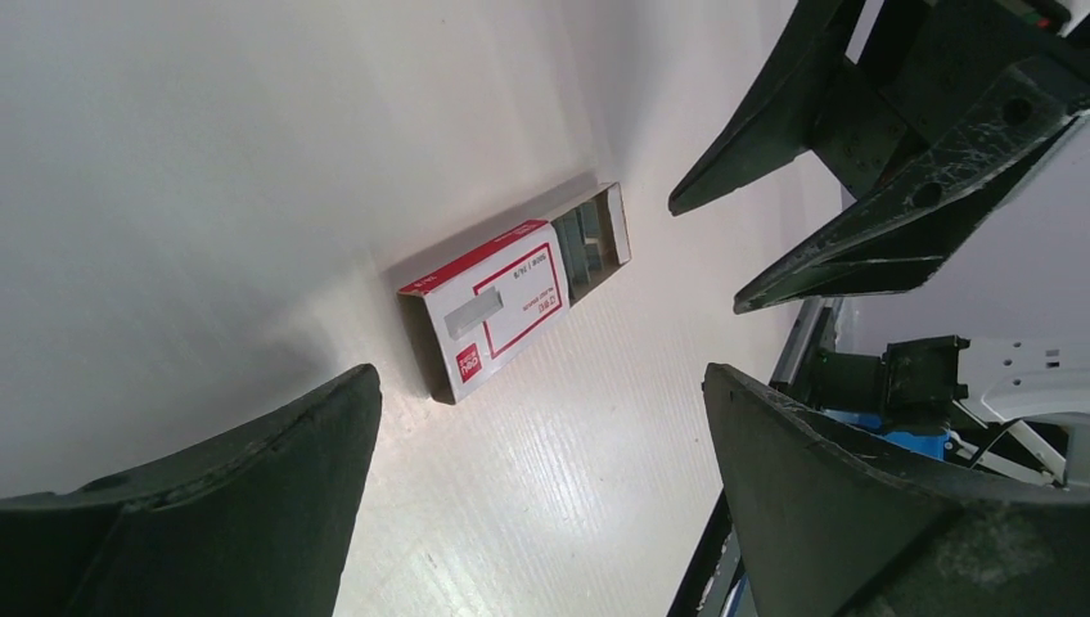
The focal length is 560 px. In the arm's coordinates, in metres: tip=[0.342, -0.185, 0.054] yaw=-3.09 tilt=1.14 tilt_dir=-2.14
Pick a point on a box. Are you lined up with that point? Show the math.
Box: pixel (498, 296)
Where the gripper would land, going straight down: (441, 365)
Offset right in the picture ≈ 0.024 m
Offset up in the picture ≈ 0.022 m
Picture right, in the arm's axes = (cos(yaw), sin(yaw)) = (cos(-3.09), sin(-3.09)) = (-0.999, -0.052)
Picture up, in the arm's axes = (-sin(yaw), cos(yaw)) = (0.052, -0.999)
Move = offset right × picture right + offset up × picture up = 0.024 × (-0.999, -0.052) + 0.022 × (0.052, -0.999) = (-0.023, -0.023) m
Goal = tip + move = (0.342, -0.185) + (-0.023, -0.023) = (0.319, -0.208) m
Distance to move = √((-0.023)² + (-0.023)²) = 0.033 m
Lined up (within 0.02 m)? 0.033 ≥ 0.02, so no
